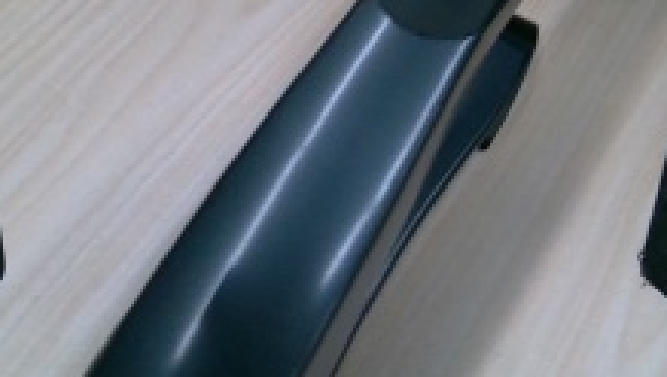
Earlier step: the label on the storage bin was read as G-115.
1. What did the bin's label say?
The bin's label said G-115.
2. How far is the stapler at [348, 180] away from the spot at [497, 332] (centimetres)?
10
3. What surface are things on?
They are on a light surface with a wood grain pattern.
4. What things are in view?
A dark stapler, a tabletop, dark gripper tips at the edges
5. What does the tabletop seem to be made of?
Pale wood or wood laminate
